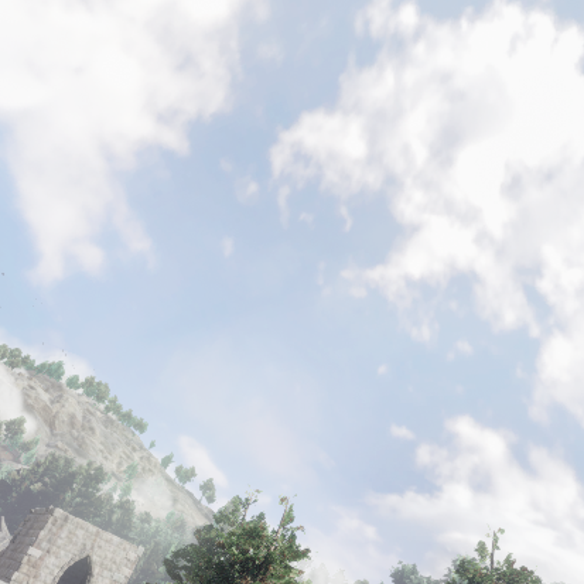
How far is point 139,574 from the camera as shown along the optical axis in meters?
58.8

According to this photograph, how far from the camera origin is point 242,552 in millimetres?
11757

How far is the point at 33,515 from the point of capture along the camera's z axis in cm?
2644

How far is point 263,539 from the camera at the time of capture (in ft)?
41.2

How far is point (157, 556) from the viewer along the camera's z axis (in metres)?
60.1

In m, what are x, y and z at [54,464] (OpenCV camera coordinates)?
(-31.17, 23.42, 58.39)

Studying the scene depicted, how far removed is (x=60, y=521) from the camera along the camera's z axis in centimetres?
2441

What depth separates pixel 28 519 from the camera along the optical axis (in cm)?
2639

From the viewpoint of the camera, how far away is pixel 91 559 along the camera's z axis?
2467 centimetres

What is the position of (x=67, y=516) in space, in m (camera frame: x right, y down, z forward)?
(-12.65, 12.97, 24.71)

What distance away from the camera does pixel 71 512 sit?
54720mm

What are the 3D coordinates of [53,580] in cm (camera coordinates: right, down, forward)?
(-1277, 1571, 2313)
